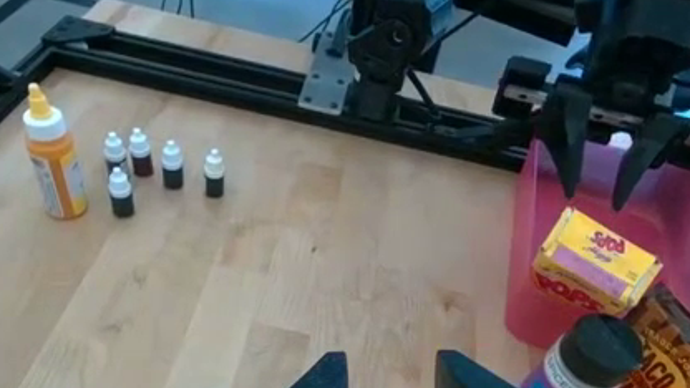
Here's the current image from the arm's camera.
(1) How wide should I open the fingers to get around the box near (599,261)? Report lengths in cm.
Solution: Something like 7.5 centimetres.
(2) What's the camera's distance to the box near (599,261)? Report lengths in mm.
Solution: It's roughly 379 millimetres from the lens.
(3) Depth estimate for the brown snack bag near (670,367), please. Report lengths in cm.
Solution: I'd say 35.8 centimetres.
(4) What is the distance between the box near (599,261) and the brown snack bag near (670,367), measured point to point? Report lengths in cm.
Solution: approx 8.4 centimetres
